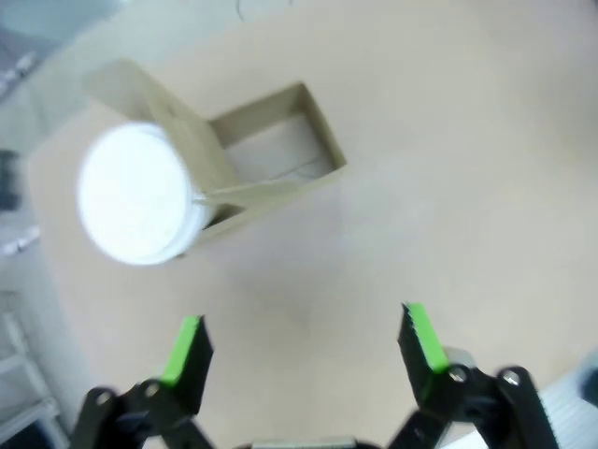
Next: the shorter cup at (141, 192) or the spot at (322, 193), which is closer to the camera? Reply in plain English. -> Of the shorter cup at (141, 192) and the spot at (322, 193), nearest the camera position is the shorter cup at (141, 192).
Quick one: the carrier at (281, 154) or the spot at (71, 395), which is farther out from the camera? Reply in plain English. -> Of the spot at (71, 395) and the carrier at (281, 154), the more distant from the viewpoint is the spot at (71, 395).
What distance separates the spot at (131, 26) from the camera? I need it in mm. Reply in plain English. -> The distance from the camera to the spot at (131, 26) is 1338 mm.
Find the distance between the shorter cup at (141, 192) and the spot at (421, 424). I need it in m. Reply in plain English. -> Straight-line distance, the shorter cup at (141, 192) to the spot at (421, 424): 0.181 m.
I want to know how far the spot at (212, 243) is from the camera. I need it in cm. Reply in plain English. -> Looking through the camera, the spot at (212, 243) is about 37.1 cm away.
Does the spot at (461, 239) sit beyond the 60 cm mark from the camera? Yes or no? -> no
